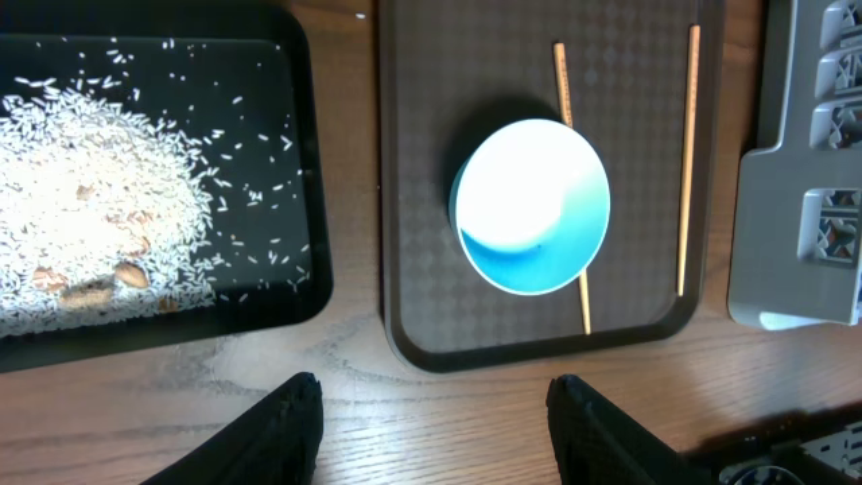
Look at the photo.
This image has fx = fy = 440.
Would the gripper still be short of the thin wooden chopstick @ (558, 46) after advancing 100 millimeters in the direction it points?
yes
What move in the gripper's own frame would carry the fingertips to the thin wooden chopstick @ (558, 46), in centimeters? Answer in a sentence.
Measured from the fingertips in the tool frame, the thin wooden chopstick @ (558, 46) lies 9.7 centimeters right, 6.1 centimeters up and 30.4 centimeters forward.
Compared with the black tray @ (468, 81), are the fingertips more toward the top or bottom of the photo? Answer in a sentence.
The fingertips are closer to the bottom edge than the black tray @ (468, 81).
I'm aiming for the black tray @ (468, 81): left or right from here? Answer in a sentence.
To grasp the black tray @ (468, 81), the jaws have to slide right.
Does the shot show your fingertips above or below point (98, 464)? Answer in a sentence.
The fingertips appear above point (98, 464) in the shot.
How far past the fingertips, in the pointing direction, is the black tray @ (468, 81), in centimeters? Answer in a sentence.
Measured along the approach axis, the fingertips are short of the black tray @ (468, 81) by 27.3 centimeters.
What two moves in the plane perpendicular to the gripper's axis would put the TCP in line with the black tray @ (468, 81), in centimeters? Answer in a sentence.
Aligning the claw with the black tray @ (468, 81) in the tool frame takes 2.5 centimeters right and 3.8 centimeters up.
